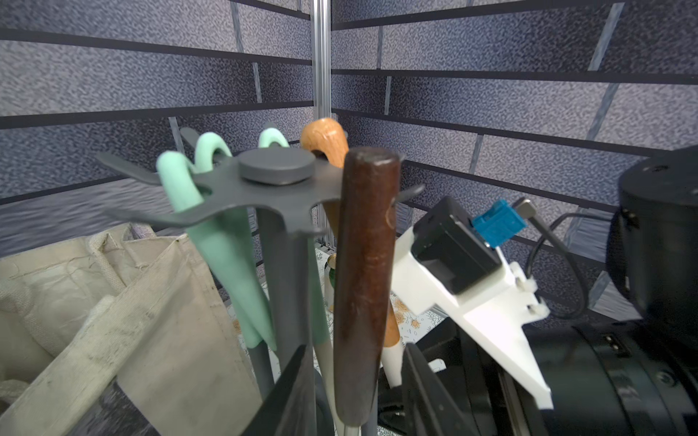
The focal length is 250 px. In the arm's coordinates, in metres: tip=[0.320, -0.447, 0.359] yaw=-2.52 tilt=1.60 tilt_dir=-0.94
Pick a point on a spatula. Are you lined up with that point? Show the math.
Spatula: at (366, 245)
Where the gripper would land if it went straight down: (353, 355)
Error right in the picture ≈ 0.004 m
Error up in the picture ≈ 0.001 m
Picture right, in the arm's axes = (cos(yaw), sin(yaw)) = (cos(-2.52), sin(-2.52)) = (-0.813, -0.582)
Picture up, in the arm's axes = (-sin(yaw), cos(yaw)) = (0.582, -0.813)
Move = error right × picture right + error up × picture up = 0.004 × (-0.813, -0.582) + 0.001 × (0.582, -0.813) = (-0.003, -0.003) m
New position = tip + move = (0.320, -0.447) + (-0.003, -0.003) = (0.317, -0.450) m
Distance to move = √((-0.003)² + (-0.003)²) = 0.004 m
Lined up (within 0.02 m)? 0.004 < 0.02, so yes
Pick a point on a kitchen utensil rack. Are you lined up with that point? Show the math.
Kitchen utensil rack: at (277, 170)
Where the gripper would land if it went straight down: (353, 355)
Error right in the picture ≈ -0.025 m
Error up in the picture ≈ 0.012 m
Picture right, in the arm's axes = (cos(yaw), sin(yaw)) = (cos(-2.52), sin(-2.52)) = (-0.813, -0.582)
Picture up, in the arm's axes = (-sin(yaw), cos(yaw)) = (0.582, -0.813)
Move = error right × picture right + error up × picture up = -0.025 × (-0.813, -0.582) + 0.012 × (0.582, -0.813) = (0.027, 0.005) m
New position = tip + move = (0.320, -0.447) + (0.027, 0.005) = (0.347, -0.442) m
Distance to move = √(0.027² + 0.005²) = 0.027 m
Lined up (within 0.02 m)? 0.027 ≥ 0.02, so no
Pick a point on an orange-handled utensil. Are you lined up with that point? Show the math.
Orange-handled utensil: at (324, 144)
Where the gripper would land if it went straight down: (353, 355)
Error right in the picture ≈ -0.013 m
Error up in the picture ≈ 0.045 m
Picture right, in the arm's axes = (cos(yaw), sin(yaw)) = (cos(-2.52), sin(-2.52)) = (-0.813, -0.582)
Picture up, in the arm's axes = (-sin(yaw), cos(yaw)) = (0.582, -0.813)
Move = error right × picture right + error up × picture up = -0.013 × (-0.813, -0.582) + 0.045 × (0.582, -0.813) = (0.037, -0.029) m
New position = tip + move = (0.320, -0.447) + (0.037, -0.029) = (0.357, -0.476) m
Distance to move = √(0.037² + (-0.029)²) = 0.047 m
Lined up (within 0.02 m)? 0.047 ≥ 0.02, so no
